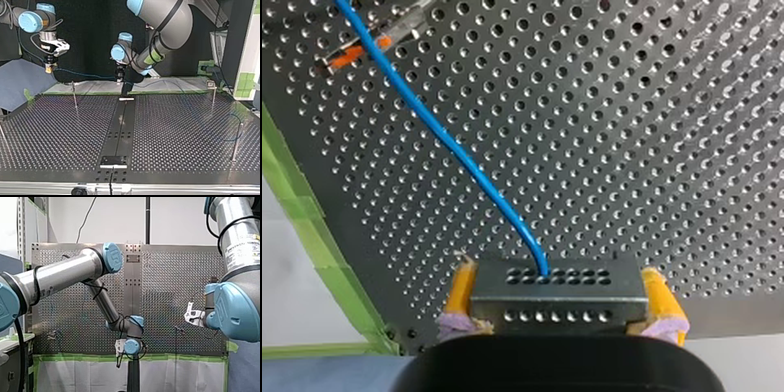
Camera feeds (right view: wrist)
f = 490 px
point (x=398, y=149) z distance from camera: 17.8 inches
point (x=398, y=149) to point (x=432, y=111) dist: 2.1 inches
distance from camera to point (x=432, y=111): 16.6 inches
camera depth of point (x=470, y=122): 16.5 inches
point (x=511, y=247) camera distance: 19.3 inches
